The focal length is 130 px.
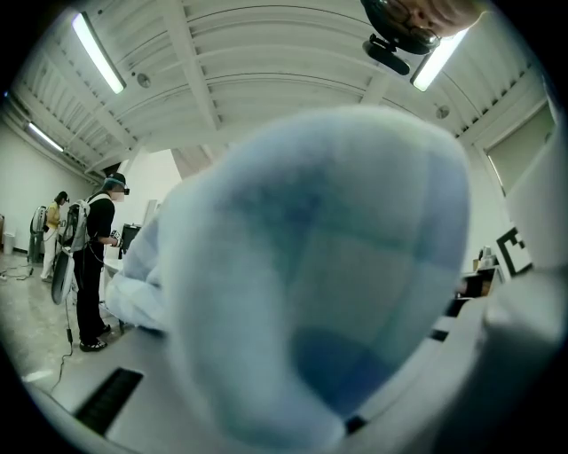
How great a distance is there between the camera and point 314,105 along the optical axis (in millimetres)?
1324

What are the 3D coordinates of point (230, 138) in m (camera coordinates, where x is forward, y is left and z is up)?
(1.593, 0.740, 1.229)

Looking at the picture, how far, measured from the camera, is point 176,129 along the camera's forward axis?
150.7cm

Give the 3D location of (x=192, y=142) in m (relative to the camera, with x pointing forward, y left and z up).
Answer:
(1.589, 1.378, 1.281)

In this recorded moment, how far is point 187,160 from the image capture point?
5581mm

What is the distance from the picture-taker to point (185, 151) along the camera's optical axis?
5113 mm

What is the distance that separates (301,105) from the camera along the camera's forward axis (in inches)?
52.89

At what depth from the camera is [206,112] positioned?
123.1 centimetres

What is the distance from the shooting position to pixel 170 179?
127.31 inches

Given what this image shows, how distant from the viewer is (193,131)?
60.37 inches

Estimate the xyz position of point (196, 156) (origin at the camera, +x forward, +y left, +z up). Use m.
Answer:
(5.603, 4.383, 3.565)

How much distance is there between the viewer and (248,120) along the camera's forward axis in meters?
1.572
